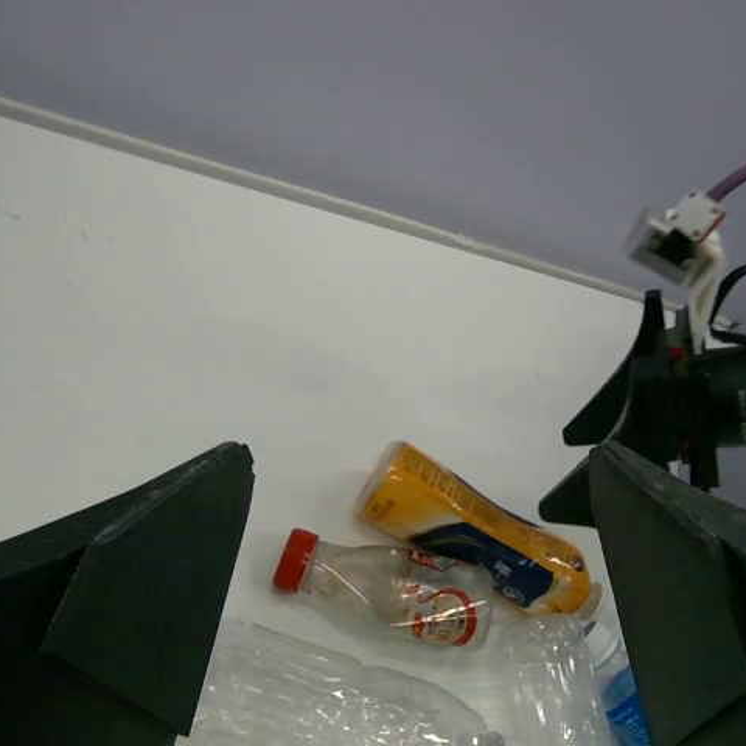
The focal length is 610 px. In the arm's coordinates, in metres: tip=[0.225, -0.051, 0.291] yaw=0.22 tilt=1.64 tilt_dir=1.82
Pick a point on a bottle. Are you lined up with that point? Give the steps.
Bottle: pixel (428, 597)
Spot straight below the gripper: (210, 727)
Offset right in the picture ≈ 0.113 m
Offset up in the picture ≈ 0.080 m
Picture right, in the arm's axes = (cos(yaw), sin(yaw)) = (cos(0.22), sin(0.22)) = (0.976, 0.218)
Picture up, in the arm's axes = (-sin(yaw), cos(yaw)) = (-0.218, 0.976)
Move = offset right × picture right + offset up × picture up = 0.113 × (0.976, 0.218) + 0.080 × (-0.218, 0.976) = (0.093, 0.103) m
Goal = tip + move = (0.225, -0.051) + (0.093, 0.103) = (0.318, 0.052) m
Length of the move = √(0.093² + 0.103²) = 0.139 m
Lined up (within 0.02 m)? 0.139 ≥ 0.02, so no
